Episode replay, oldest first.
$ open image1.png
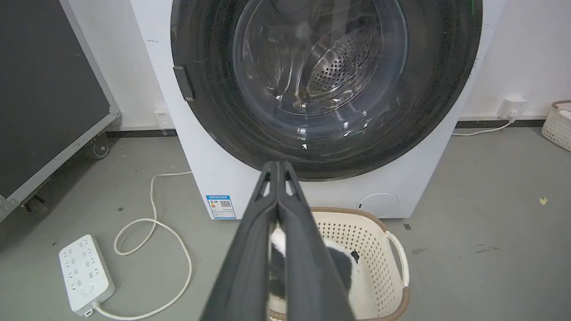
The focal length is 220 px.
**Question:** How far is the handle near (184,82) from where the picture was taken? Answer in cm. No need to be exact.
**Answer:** Roughly 37 centimeters.

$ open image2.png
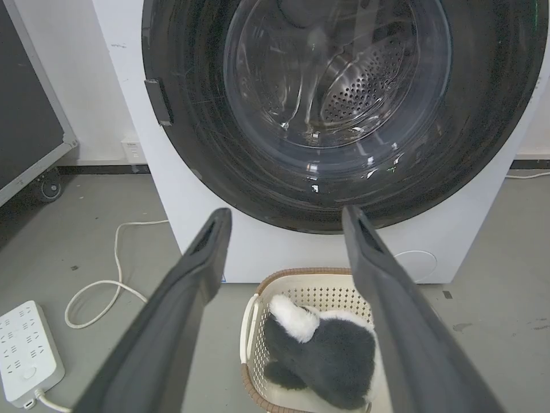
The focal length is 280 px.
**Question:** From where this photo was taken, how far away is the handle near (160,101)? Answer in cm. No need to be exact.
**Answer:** Around 37 centimeters.

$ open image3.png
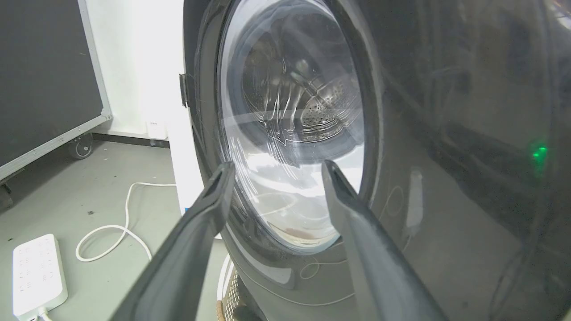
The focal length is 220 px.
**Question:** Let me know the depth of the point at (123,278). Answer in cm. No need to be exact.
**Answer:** I'd estimate 54 centimeters.

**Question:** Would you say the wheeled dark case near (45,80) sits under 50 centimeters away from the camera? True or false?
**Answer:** False.

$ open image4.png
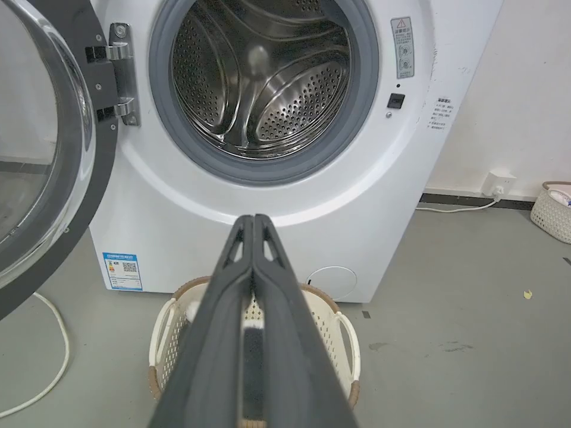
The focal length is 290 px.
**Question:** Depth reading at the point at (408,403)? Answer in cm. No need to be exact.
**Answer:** It's roughly 56 centimeters from the lens.

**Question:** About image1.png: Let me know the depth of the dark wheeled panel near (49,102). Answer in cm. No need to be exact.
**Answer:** Looks like 75 centimeters.

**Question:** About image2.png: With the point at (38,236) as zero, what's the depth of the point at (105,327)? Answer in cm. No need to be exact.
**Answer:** Looks like -28 centimeters.

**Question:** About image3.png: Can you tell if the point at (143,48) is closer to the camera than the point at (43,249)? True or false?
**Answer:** False.

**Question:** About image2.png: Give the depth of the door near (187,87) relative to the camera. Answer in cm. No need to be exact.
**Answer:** The camera is 38 centimeters from the door near (187,87).

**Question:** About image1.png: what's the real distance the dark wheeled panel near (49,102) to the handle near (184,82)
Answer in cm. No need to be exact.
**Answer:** Somewhere around 79 centimeters.

